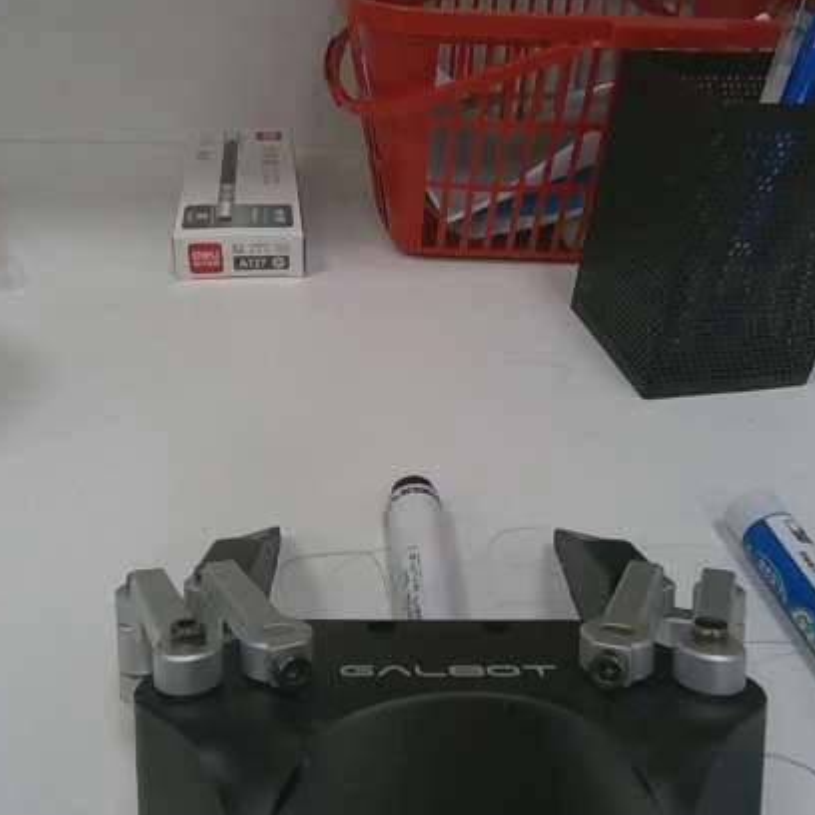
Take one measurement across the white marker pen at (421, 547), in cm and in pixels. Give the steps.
Real span ≈ 2.0 cm
Edges: (387, 552), (454, 543)
Apparent span = √((454 − 387)² + (552 − 543)²) = 68 px
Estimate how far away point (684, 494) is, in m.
0.251
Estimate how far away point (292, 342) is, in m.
0.315
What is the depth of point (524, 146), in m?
0.331
